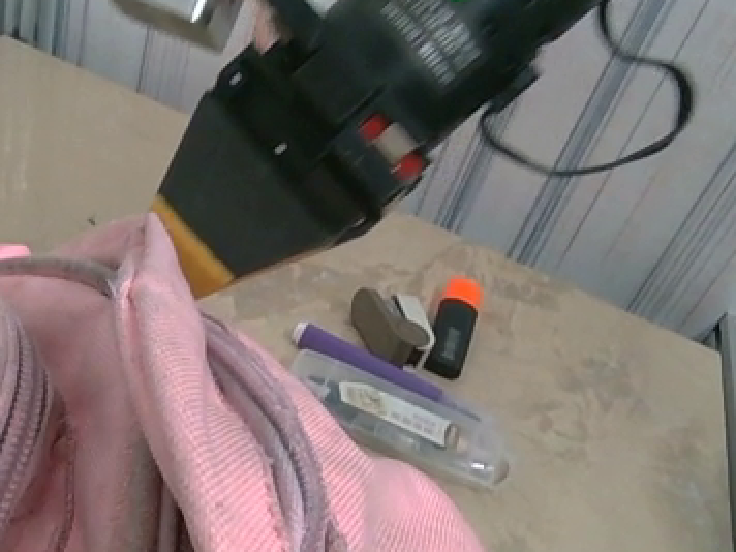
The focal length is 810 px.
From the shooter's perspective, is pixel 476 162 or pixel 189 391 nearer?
pixel 189 391

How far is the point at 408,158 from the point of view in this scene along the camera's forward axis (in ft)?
0.788

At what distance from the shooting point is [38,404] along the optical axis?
0.381 feet

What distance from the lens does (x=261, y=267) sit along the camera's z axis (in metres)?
0.241

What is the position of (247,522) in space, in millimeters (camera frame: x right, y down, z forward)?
(-13, 26, 83)

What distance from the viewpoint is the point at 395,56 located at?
235mm

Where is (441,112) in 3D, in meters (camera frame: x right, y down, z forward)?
(0.020, -0.047, 0.245)

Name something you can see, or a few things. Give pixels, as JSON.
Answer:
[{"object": "clear purplish pen", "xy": [412, 426]}]

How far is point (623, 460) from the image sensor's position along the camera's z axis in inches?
20.90

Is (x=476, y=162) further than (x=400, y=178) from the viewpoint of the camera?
Yes

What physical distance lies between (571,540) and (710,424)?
0.651 ft

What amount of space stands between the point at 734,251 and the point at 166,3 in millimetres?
620

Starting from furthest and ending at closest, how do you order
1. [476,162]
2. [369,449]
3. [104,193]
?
[476,162] > [104,193] > [369,449]

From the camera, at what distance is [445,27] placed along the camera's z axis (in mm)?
237

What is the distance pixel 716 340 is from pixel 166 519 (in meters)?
0.737

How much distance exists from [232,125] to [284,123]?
0.016 metres

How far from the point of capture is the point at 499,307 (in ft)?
2.101

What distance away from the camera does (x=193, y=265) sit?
0.240 metres
